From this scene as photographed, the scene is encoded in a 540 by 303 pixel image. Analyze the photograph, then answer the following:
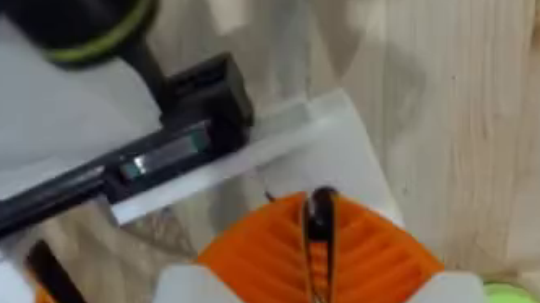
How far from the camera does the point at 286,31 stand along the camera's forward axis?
36.6cm

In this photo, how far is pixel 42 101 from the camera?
0.135 metres

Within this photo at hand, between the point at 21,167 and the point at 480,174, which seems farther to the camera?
the point at 480,174

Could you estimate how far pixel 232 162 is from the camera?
191 mm

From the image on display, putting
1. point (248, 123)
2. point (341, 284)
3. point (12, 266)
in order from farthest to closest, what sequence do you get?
1. point (12, 266)
2. point (248, 123)
3. point (341, 284)

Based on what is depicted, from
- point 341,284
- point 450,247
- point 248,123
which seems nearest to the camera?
point 341,284

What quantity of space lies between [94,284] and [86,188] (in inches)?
10.10

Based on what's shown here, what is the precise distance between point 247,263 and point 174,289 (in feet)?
0.077

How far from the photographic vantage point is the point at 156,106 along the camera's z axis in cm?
18.5

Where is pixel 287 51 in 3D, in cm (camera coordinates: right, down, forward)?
(1.1, -6.2, 36.9)

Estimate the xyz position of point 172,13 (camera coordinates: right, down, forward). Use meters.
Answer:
(-0.057, -0.082, 0.364)

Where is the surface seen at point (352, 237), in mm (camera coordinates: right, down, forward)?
(25, 26, 175)

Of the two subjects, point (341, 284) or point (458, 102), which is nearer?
point (341, 284)

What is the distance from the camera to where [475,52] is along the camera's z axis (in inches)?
14.45

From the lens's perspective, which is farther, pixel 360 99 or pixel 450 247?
pixel 450 247

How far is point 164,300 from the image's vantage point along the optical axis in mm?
149

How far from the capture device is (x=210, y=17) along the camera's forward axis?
364mm

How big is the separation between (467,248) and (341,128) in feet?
0.841

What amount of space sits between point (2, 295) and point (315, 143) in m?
0.128

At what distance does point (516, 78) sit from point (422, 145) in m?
0.072

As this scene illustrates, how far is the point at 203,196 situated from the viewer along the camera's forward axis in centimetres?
40.2

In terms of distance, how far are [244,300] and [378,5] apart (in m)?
0.250

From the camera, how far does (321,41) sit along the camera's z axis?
0.367 metres
